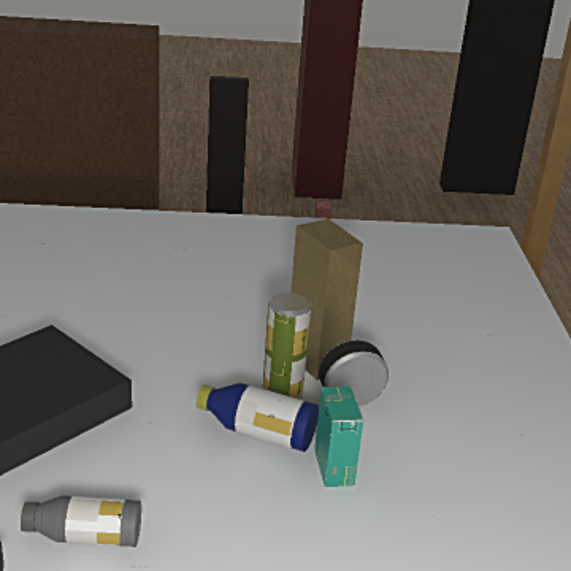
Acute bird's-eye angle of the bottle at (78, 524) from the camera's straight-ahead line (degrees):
89°
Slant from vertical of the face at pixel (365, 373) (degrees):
0°
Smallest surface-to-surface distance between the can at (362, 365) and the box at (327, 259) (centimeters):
3.1 centimetres
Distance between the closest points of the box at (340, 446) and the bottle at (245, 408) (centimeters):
0.8 centimetres
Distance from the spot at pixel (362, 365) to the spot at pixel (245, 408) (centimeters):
16.2 centimetres
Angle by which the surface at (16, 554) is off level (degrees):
0°
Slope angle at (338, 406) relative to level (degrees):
1°
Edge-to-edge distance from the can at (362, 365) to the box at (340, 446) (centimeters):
7.5 centimetres
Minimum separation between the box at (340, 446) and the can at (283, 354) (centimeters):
10.0 centimetres
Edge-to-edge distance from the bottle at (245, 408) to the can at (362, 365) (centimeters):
4.7 centimetres
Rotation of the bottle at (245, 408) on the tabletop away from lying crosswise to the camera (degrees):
21°
